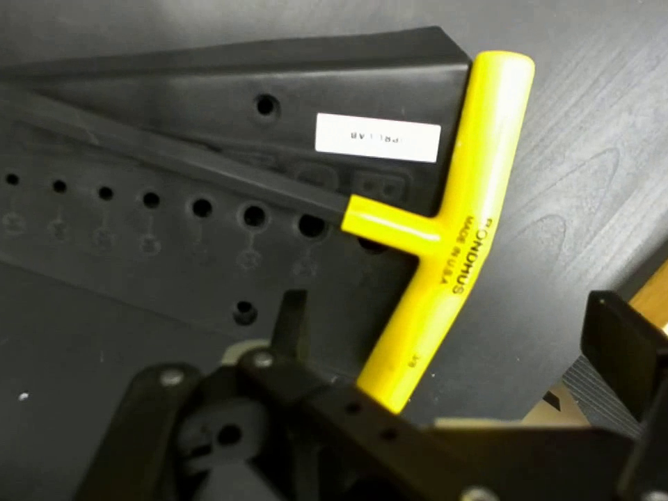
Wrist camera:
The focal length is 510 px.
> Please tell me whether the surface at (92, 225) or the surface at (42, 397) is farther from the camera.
surface at (42, 397)
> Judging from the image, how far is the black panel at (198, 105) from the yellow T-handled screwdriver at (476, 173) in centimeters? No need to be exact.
9
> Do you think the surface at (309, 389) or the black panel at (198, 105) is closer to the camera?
surface at (309, 389)
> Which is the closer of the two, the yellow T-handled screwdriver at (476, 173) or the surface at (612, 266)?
yellow T-handled screwdriver at (476, 173)
